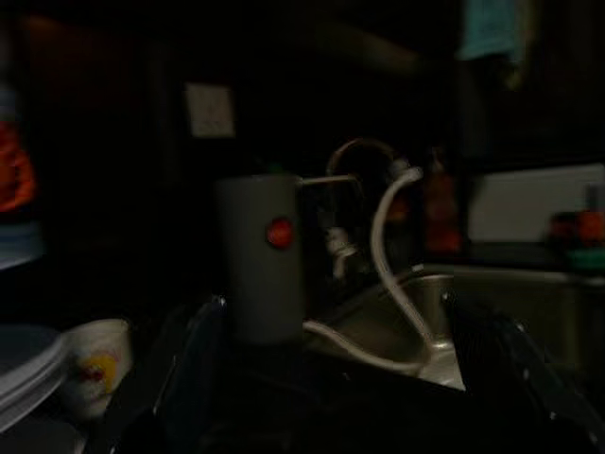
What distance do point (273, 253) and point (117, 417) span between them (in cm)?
46.4

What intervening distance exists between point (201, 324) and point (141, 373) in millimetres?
17

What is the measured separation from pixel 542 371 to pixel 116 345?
0.46 m

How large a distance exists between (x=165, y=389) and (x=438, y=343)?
0.68m

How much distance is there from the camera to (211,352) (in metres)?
0.09

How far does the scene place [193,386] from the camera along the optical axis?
0.255ft

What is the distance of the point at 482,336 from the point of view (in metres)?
0.09

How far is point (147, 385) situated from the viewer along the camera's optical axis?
0.228 ft

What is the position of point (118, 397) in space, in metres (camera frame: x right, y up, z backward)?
(-0.034, -0.031, -0.068)

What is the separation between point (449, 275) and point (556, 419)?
0.76 meters

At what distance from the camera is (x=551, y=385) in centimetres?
6.9

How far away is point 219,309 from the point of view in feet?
0.32

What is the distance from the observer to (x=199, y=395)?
81 millimetres

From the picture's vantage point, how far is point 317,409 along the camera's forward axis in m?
0.43

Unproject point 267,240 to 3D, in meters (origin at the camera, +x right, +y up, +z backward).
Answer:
(-0.053, -0.020, -0.523)

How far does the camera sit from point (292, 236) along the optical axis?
0.54 metres

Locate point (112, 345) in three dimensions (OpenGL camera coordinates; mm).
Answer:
(-218, -136, -431)
